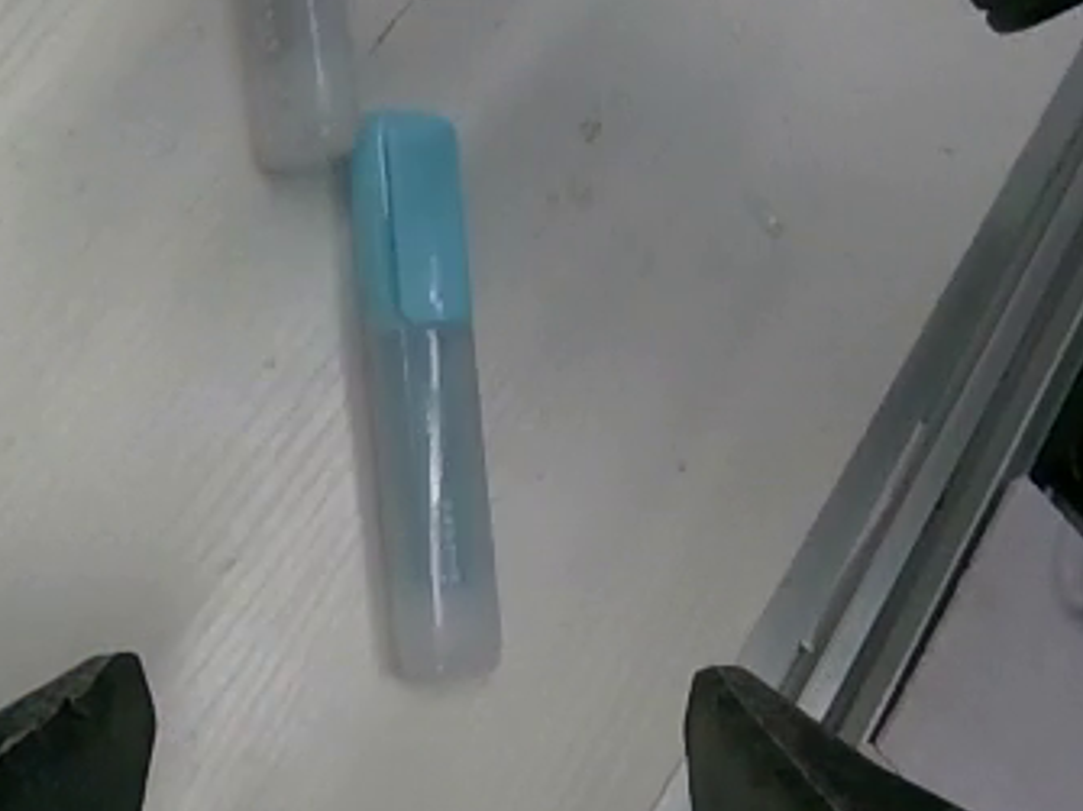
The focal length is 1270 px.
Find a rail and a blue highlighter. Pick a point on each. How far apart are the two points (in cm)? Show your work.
Rail: at (932, 528), depth ≈ 34.0 cm
Blue highlighter: at (421, 389), depth ≈ 26.4 cm
Difference in the image plane ≈ 13.8 cm
Depth difference = 34.0 - 26.4 = 7.6 cm
Straight-line distance = sqrt(difference in the image plane^2 + depth difference^2) = sqrt(13.8^2 + 7.6^2) = 15.8 cm
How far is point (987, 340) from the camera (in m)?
0.351
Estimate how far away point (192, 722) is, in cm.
25.5
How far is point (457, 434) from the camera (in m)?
0.274
